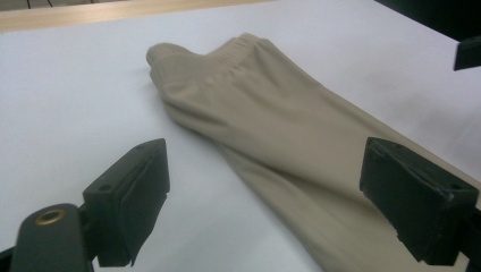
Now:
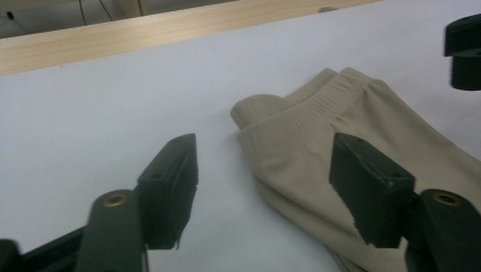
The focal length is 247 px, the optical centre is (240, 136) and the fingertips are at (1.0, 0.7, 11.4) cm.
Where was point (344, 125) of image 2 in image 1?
[240, 71]
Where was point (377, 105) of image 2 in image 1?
[264, 57]
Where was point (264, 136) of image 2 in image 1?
[166, 67]
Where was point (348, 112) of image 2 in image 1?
[243, 63]
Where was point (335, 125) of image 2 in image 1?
[232, 71]
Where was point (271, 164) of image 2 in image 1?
[171, 86]
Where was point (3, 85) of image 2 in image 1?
out of view
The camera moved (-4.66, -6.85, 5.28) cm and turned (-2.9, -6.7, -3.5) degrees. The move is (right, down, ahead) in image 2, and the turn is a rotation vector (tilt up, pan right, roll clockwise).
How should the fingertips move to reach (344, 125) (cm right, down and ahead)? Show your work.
In image 1: (240, 71)
Lens distortion: small
Without the rotation = (240, 71) rotated by (2.9, 6.7, 3.5) degrees = (274, 58)
Parallax in x = 274 − 344 = -70 px
Pixels from centre = 274 − 240 = 34 px
Depth = (focal length × move right − pixels from centre × move ahead) ÷ parallax = (247 × (-4.66) − 34 × 5.28) ÷ (-70) = (-1151.02 − 179.52) ÷ (-70) = -1330.54 ÷ (-70) = 19.0 cm
Right of the camera = (x − centre x) × depth ÷ focal length = (344 − 240) × 19.0 ÷ 247 = 8.0 cm
Down from the camera = (y − centre y) × depth ÷ focal length = (125 − 136) × 19.0 ÷ 247 = -0.8 cm
From the fingertips = (right, down, depth) − fingertips = (8.0, -0.8, 19.0) − (1.0, 0.7, 11.4) = (7.0, -1.5, 7.6) cm
Would the fingertips close on that exact spot? no
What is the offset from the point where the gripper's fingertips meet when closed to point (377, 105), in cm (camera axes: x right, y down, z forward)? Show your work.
In image 1: (264, 57)
Lens distortion: small
Without the rotation = (264, 57) rotated by (2.9, 6.7, 3.5) degrees = (300, 44)
Parallax in x = 300 − 377 = -77 px
Pixels from centre = 300 − 240 = 60 px
Depth = (focal length × move right − pixels from centre × move ahead) ÷ parallax = (247 × (-4.66) − 60 × 5.28) ÷ (-77) = (-1151.02 − 316.8) ÷ (-77) = -1467.82 ÷ (-77) = 19.1 cm
Right of the camera = (x − centre x) × depth ÷ focal length = (377 − 240) × 19.1 ÷ 247 = 10.6 cm
Down from the camera = (y − centre y) × depth ÷ focal length = (105 − 136) × 19.1 ÷ 247 = -2.4 cm
From the fingertips = (right, down, depth) − fingertips = (10.6, -2.4, 19.1) − (1.0, 0.7, 11.4) = (9.6, -3.1, 7.7) cm
Would the fingertips close on that exact spot? no
